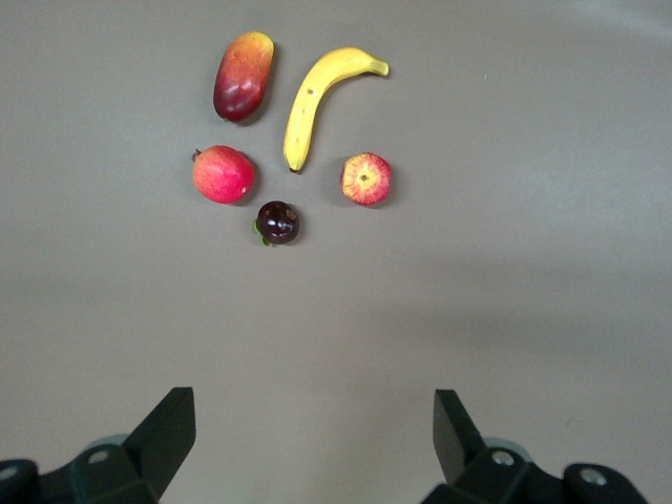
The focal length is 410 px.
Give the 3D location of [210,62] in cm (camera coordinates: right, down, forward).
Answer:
(-18.3, -27.5, 57.3)

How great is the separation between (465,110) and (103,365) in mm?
670

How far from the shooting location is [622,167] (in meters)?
0.568

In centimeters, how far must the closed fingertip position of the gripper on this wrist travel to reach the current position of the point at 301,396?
49.2

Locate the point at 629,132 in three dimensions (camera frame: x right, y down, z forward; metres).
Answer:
(0.405, -0.173, 0.562)

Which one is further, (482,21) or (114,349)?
(114,349)

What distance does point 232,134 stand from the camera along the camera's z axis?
1.920 feet

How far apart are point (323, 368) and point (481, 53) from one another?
0.506 meters

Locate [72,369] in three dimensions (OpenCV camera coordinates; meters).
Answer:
(-0.422, 0.178, 0.639)

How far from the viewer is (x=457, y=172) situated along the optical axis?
0.579 metres

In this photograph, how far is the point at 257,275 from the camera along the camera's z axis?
609 mm

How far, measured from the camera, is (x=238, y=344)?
62.4cm

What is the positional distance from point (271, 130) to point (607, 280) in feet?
1.751

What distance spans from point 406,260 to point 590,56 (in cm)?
37.6

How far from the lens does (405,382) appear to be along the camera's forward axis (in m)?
0.620

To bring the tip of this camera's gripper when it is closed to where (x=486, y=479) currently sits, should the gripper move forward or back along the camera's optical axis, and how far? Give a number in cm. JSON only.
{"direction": "back", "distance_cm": 6.8}

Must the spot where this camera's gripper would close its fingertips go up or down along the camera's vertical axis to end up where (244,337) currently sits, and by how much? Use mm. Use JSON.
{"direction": "down", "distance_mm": 62}

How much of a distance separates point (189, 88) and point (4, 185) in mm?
318

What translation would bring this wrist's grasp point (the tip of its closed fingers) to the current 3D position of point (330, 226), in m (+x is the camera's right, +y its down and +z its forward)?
(-0.003, -0.106, 0.432)

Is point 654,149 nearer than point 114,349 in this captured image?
Yes

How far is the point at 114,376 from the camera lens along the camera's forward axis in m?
0.638

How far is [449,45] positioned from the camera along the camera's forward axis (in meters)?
0.558

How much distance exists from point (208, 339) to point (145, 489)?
56.8 centimetres

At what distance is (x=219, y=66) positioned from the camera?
21.21 inches

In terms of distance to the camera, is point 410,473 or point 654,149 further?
point 410,473
